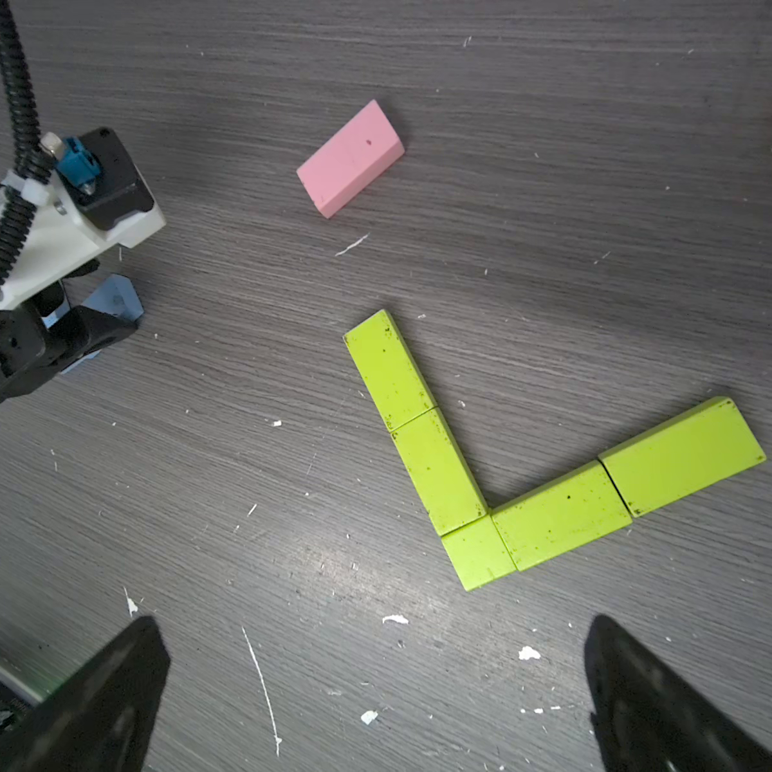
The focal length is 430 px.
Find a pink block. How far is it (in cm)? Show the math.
Position in the image: (361, 151)
Edge pixels: (309, 195), (390, 124)
Size in pixels = sqrt((390 - 309)^2 + (195 - 124)^2) = 108 px
Actual size ≈ 6.0 cm
Distance = focal length * actual size / size in pixels = 430 * 6.0 / 108 = 23.9 cm
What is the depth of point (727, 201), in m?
0.208
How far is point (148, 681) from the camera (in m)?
0.088
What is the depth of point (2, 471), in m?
0.375
